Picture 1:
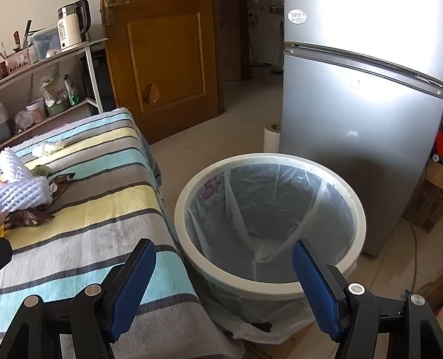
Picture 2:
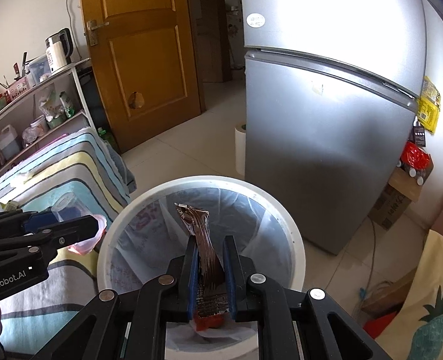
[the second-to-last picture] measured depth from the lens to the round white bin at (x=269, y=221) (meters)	0.43
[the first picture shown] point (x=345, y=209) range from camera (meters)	0.28
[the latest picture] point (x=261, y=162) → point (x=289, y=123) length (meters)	0.20
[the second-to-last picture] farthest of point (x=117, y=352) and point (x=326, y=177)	point (x=326, y=177)
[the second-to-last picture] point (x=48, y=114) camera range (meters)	1.05
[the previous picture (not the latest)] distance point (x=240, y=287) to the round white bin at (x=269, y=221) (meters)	0.25
